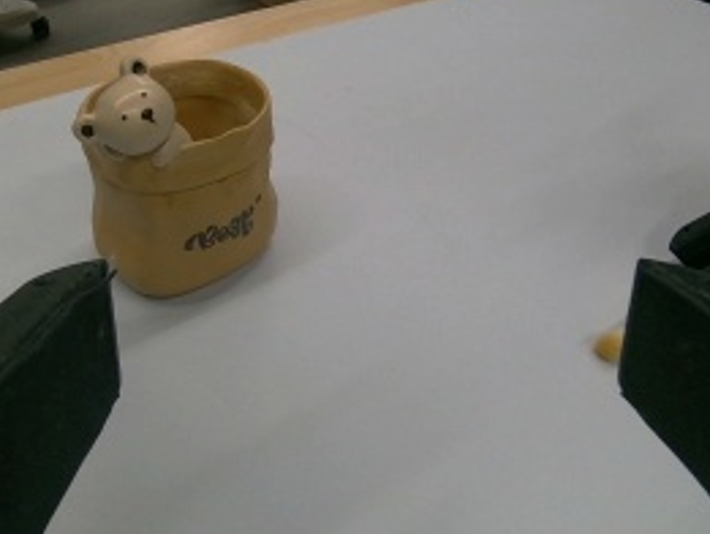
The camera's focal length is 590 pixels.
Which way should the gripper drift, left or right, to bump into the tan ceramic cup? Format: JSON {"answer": "left"}
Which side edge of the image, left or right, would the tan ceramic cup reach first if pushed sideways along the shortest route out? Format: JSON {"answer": "left"}
